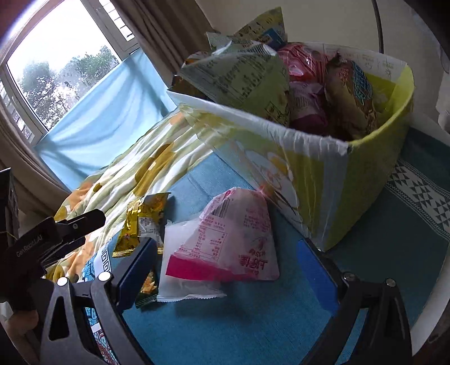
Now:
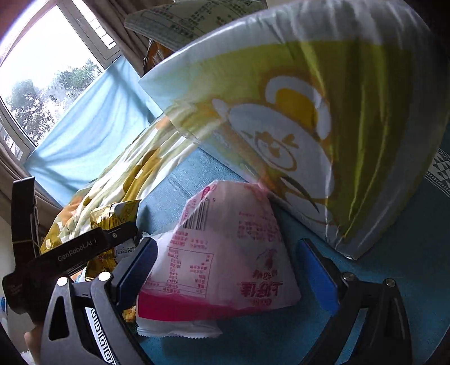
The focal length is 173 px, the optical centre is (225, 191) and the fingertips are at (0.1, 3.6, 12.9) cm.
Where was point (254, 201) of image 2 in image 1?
[257, 203]
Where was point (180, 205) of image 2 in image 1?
[198, 200]
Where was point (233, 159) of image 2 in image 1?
[243, 171]
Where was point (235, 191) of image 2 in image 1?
[246, 195]
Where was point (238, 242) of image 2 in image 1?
[243, 228]
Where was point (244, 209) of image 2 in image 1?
[249, 207]
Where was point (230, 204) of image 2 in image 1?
[241, 203]
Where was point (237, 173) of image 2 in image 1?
[245, 179]
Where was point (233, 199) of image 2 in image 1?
[244, 200]
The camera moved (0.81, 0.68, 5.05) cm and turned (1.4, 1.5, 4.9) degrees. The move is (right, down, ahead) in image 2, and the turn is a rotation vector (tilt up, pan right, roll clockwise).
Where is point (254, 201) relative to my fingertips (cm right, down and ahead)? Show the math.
In image 1: (257, 203)
Lens distortion: small
Without the rotation = (257, 203) rotated by (-1.4, -1.5, -4.9) degrees = (253, 205)
Parallax in y = 205 − 201 = 4 px, too small to triangulate
Depth ≈ 12.0 cm
Right of the camera = (x − centre x) × depth / focal length = (254 − 225) × 12.0 / 173 = 2.0 cm
Down from the camera = (y − centre y) × depth / focal length = (201 − 191) × 12.0 / 173 = 0.7 cm
Offset = (right, down, depth) − fingertips = (2.0, 0.7, 12.0) − (0.1, 3.6, 12.9) = (1.9, -2.9, -0.9) cm
Between the fingers? no
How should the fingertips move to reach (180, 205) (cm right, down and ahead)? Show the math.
In image 1: (198, 200)
Lens distortion: too large to triangulate
Depth ≈ 19.6 cm
Right of the camera ≈ -5.2 cm
Down from the camera ≈ 1.7 cm
Offset = (right, down, depth) − fingertips = (-5.2, 1.7, 19.6) − (0.1, 3.6, 12.9) = (-5.3, -1.9, 6.7) cm
Between the fingers? no
